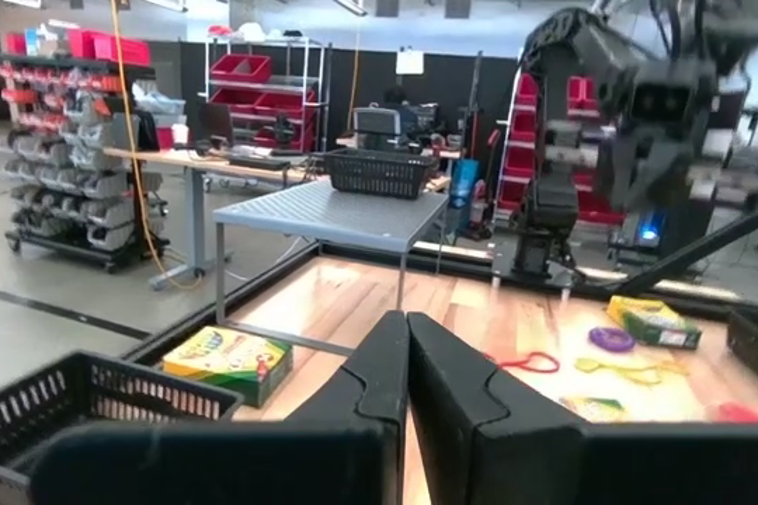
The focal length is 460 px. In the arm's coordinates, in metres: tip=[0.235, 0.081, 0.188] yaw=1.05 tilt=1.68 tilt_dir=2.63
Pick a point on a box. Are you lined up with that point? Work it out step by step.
Box: pixel (226, 358)
Spot straight below the gripper: below the image
Gap right in the image ~ -0.129 m
Gap up in the image ~ 0.277 m
Image right, in the arm's axes = (cos(yaw), sin(yaw)) = (cos(1.05), sin(1.05)) = (0.498, 0.867)
Image up, in the arm's axes = (-sin(yaw), cos(yaw)) = (-0.867, 0.498)
Move = gap right * image right + gap up * image up = -0.129 * (0.498, 0.867) + 0.277 * (-0.867, 0.498) = (-0.304, 0.026) m
Target = tip + move = (0.235, 0.081) + (-0.304, 0.026) = (-0.069, 0.107) m
Distance to move = sqrt((-0.304)**2 + 0.026**2) = 0.305 m
Lined up (within 0.02 m)? 0.305 >= 0.02, so no
